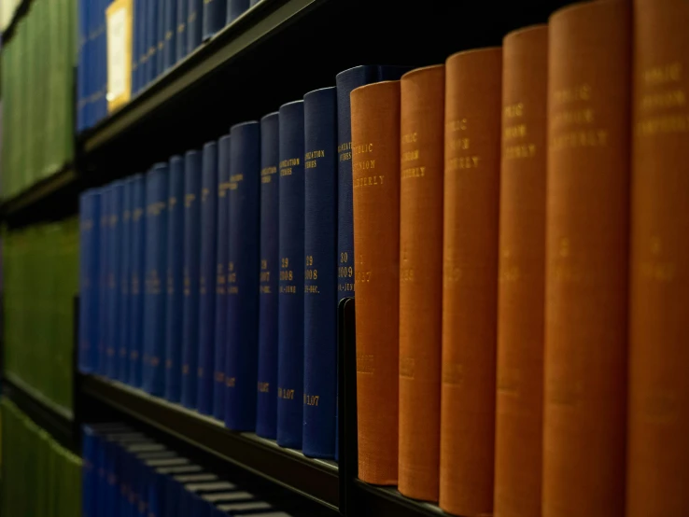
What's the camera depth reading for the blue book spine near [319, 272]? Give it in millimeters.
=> 732 mm, roughly.
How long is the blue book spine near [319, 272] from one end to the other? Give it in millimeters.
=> My estimate is 244 mm.
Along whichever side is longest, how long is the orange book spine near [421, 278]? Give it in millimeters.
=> My estimate is 240 mm.
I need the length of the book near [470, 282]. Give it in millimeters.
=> Roughly 245 mm.
